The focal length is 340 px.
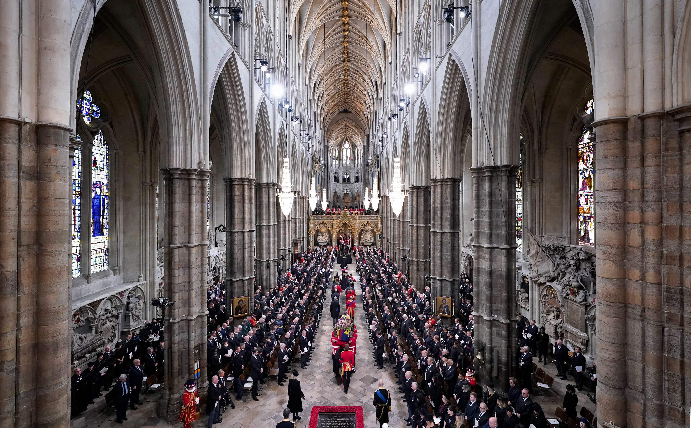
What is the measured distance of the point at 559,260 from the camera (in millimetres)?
14047

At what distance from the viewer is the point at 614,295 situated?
537 centimetres

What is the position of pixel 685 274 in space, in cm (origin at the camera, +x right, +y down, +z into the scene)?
(485, 86, 480)

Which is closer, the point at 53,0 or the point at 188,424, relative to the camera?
the point at 53,0

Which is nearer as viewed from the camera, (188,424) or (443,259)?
(188,424)

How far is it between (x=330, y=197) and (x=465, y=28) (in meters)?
55.7

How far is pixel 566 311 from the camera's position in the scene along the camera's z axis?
13.2m

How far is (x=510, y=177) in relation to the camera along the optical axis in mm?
10484

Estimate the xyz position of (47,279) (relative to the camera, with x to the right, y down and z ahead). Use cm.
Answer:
(-439, 97, 498)

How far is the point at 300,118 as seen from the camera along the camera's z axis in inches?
1364

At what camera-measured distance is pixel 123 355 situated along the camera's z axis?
11.6 m

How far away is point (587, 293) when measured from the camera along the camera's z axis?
12250 mm

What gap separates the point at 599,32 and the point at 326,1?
32.7 m

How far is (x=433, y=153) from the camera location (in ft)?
52.7

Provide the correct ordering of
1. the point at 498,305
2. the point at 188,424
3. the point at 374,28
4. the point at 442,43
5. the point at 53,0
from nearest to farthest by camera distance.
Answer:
the point at 53,0 → the point at 188,424 → the point at 498,305 → the point at 442,43 → the point at 374,28

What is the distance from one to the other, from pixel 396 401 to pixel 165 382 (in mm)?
6584

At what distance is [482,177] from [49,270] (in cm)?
1075

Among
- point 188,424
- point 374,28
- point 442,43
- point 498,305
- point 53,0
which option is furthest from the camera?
point 374,28

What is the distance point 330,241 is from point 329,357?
30197mm

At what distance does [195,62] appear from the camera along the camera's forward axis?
34.1ft

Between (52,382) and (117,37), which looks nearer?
(52,382)

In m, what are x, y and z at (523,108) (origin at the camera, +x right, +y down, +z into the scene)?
(7.97, -4.71, 15.09)

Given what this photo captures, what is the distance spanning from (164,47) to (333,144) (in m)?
63.4
